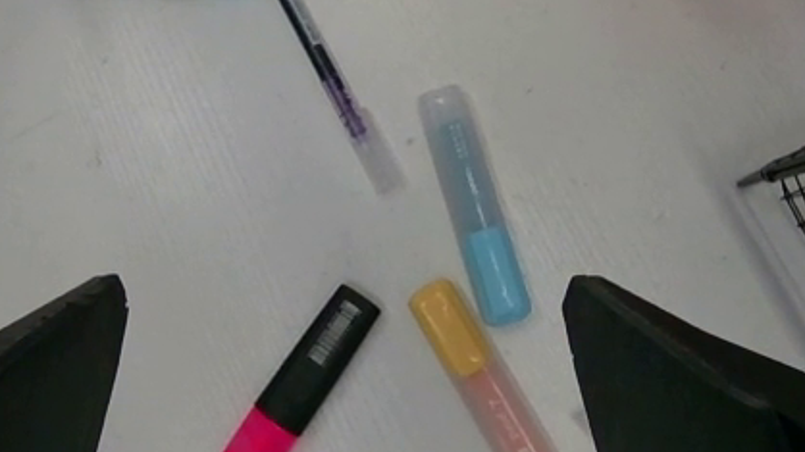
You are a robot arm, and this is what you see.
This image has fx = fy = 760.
the light blue highlighter at pixel <451, 133> long side: 11.9cm.
straight-line distance the orange highlighter at pixel <520, 443> to the purple pen at pixel <374, 154>: 15.4cm.
true width of the light blue highlighter at pixel <451, 133>: 2.4cm.
